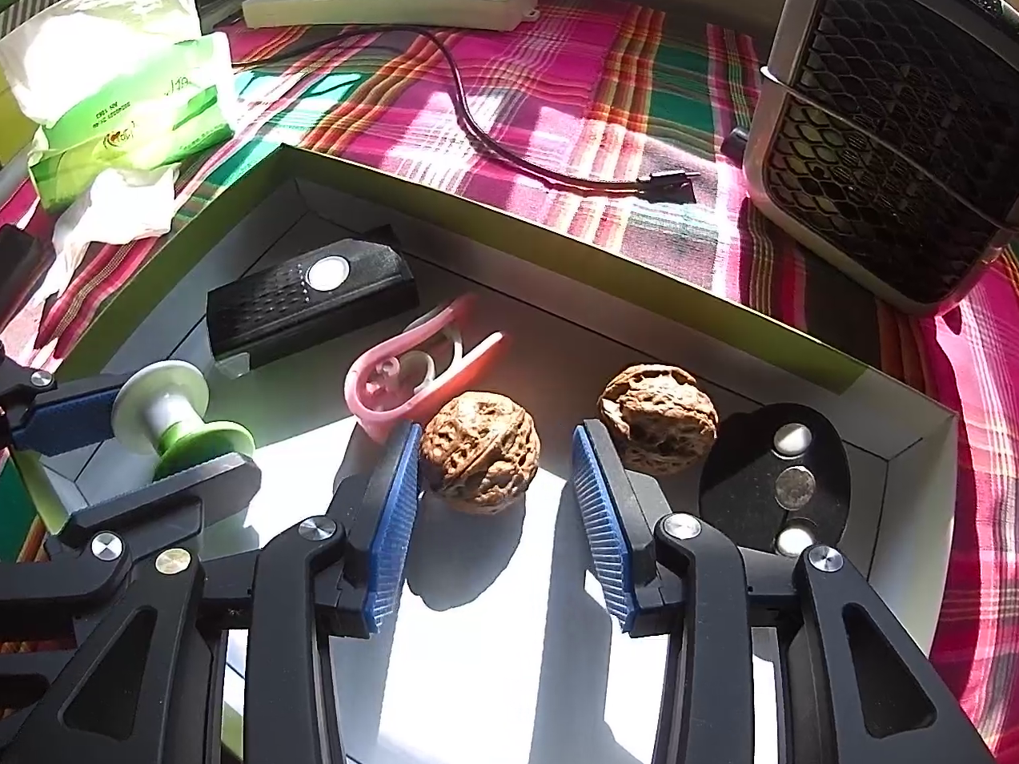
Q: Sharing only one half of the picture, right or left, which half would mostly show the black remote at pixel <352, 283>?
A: left
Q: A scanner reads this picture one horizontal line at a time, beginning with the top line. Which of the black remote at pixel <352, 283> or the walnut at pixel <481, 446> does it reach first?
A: the black remote
